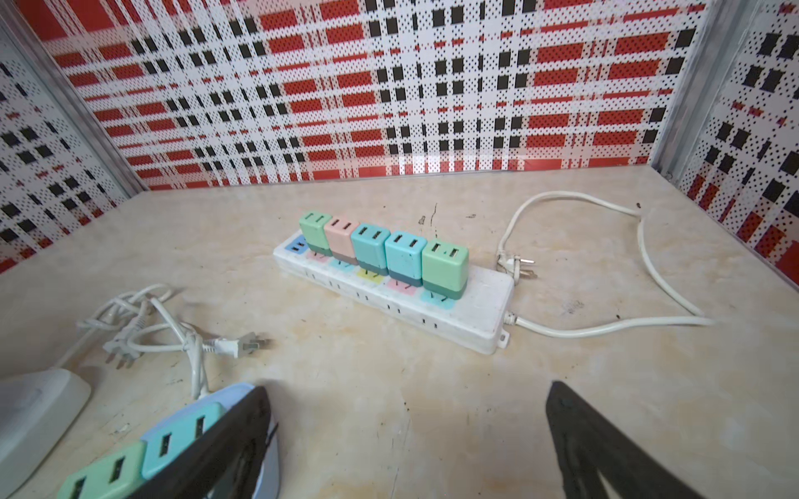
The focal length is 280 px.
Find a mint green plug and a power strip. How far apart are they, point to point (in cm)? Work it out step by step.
Mint green plug: at (445, 257), depth ≈ 25.4 cm
Power strip: at (467, 319), depth ≈ 25.6 cm
Difference across the image ≈ 5.7 cm
Depth difference = 25.6 − 25.4 = 0.2 cm
Straight-line distance = √(difference across the image² + depth difference²) = √(5.7² + 0.2²) = 5.7 cm
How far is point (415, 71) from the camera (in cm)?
51.9
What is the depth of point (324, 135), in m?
0.62
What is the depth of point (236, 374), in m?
0.28
